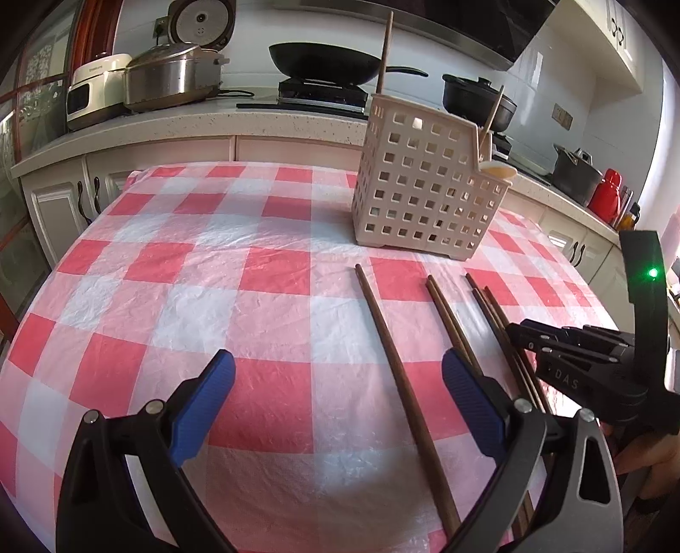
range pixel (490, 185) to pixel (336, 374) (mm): 219
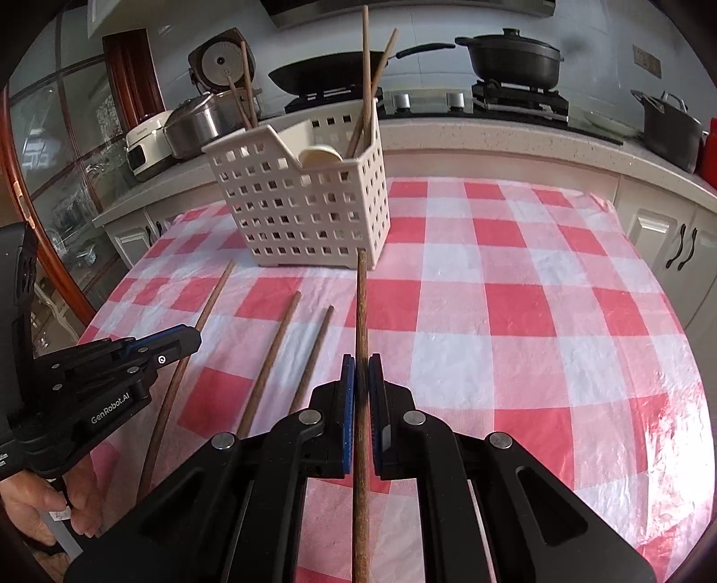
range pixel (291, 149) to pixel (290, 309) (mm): 143
